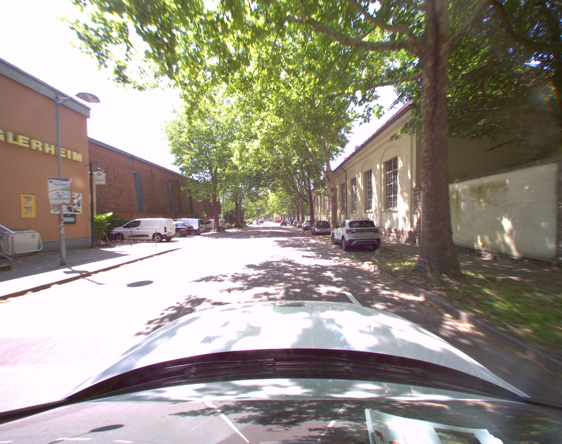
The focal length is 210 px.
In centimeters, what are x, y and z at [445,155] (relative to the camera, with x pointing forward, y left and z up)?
(463, -353, 142)

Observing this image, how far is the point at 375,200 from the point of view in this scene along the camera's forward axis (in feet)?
51.8

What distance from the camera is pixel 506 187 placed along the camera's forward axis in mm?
6440

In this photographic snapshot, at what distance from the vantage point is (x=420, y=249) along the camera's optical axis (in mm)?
5150

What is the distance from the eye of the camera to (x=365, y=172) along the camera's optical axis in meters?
18.2

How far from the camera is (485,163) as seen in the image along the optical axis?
11.1 metres

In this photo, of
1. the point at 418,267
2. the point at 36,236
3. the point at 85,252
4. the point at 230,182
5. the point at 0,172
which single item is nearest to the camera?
the point at 418,267

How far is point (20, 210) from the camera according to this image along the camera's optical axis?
8.75 meters

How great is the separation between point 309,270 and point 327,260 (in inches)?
71.8

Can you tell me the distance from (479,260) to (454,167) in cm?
652

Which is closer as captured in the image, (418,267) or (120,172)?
(418,267)

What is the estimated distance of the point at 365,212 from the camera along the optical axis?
1787cm

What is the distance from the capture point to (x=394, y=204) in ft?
46.2

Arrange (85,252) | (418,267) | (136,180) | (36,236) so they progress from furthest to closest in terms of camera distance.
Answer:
(136,180)
(85,252)
(36,236)
(418,267)

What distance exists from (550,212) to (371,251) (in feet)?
18.2

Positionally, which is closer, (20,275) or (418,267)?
(418,267)

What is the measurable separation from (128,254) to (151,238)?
6.35 metres

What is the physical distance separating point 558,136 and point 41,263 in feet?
53.0

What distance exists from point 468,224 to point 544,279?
356 cm

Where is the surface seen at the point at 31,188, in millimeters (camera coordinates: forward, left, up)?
(9126, 11007, 1375)

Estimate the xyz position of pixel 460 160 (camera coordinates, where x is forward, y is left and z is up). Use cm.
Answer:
(1107, -924, 315)

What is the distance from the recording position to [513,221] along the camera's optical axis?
6253 mm
